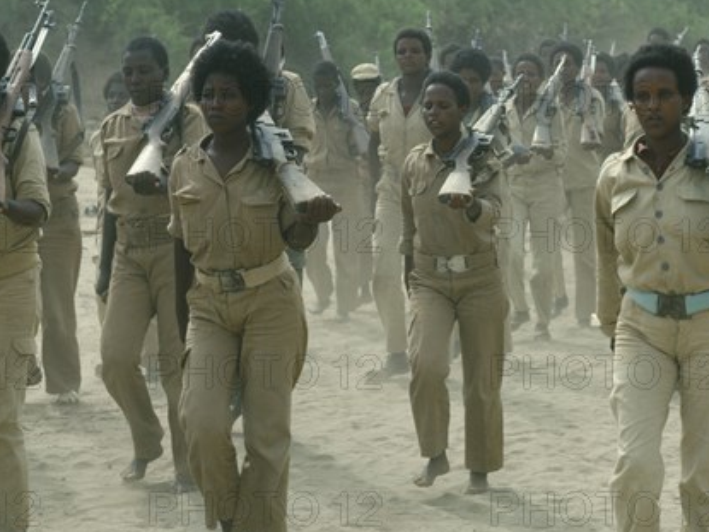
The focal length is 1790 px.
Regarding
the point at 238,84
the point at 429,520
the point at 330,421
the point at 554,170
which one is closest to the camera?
the point at 238,84

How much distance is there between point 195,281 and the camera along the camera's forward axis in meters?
7.14

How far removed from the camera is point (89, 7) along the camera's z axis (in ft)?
89.4

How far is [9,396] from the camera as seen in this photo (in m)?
7.43

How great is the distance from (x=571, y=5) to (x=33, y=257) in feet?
100

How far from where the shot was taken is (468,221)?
8.51 metres

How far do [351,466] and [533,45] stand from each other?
27.7 meters

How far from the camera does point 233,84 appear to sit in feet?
22.6

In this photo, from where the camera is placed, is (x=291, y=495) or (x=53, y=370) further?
(x=53, y=370)

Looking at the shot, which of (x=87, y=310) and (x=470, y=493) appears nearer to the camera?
(x=470, y=493)

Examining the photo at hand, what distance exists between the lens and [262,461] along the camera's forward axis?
7.01 meters

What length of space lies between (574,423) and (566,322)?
169 inches

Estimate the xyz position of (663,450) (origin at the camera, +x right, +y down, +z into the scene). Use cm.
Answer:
(167, 100, 969)

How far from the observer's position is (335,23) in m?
28.0

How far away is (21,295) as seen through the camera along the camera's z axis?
748 centimetres

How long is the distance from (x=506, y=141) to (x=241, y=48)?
3.88m

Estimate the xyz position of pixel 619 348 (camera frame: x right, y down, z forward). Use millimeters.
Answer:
(968, 300, 6552)

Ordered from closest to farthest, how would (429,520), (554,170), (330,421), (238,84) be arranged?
(238,84) < (429,520) < (330,421) < (554,170)

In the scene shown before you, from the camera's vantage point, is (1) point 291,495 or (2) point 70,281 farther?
(2) point 70,281

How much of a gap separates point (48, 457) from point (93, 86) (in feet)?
58.6

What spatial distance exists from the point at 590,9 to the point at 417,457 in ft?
97.7

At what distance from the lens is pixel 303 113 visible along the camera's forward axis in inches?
384

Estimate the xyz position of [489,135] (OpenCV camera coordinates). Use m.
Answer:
(0.65, -0.62, 8.59)
